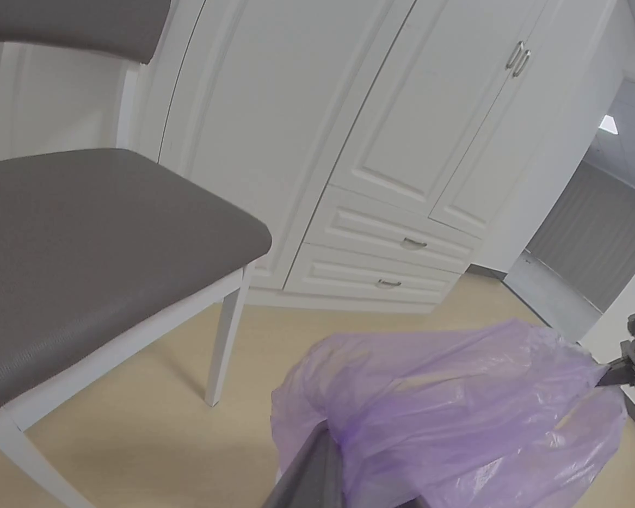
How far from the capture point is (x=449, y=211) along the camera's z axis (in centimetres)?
92.0

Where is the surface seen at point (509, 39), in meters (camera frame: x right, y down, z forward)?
(0.538, -0.647, 0.598)

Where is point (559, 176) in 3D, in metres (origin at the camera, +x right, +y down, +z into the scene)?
(2.071, -0.726, 1.891)

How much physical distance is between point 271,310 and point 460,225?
0.753 metres

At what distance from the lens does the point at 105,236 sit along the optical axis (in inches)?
9.26

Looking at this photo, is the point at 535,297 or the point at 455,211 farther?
the point at 535,297

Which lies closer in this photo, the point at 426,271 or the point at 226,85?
the point at 226,85

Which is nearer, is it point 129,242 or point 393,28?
point 129,242

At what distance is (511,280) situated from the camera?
265.8 centimetres

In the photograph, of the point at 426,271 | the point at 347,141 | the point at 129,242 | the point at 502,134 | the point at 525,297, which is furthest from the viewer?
the point at 525,297

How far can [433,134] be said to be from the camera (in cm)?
72.8

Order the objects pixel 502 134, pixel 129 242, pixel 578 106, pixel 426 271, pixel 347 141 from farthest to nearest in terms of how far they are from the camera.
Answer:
pixel 578 106 → pixel 426 271 → pixel 502 134 → pixel 347 141 → pixel 129 242

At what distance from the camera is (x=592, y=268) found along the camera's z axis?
3.994 metres

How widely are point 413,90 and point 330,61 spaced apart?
0.230 metres

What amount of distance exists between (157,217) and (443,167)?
79.3 cm

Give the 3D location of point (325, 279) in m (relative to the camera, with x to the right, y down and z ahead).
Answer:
(0.024, 0.084, 0.913)

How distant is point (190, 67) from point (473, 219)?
1.013 metres

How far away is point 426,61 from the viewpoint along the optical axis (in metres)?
0.599

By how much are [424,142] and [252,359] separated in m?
0.761

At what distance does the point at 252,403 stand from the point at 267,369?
113mm

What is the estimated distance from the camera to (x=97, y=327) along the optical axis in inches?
6.46

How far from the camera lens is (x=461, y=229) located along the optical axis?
991 millimetres

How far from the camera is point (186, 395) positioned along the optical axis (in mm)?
548
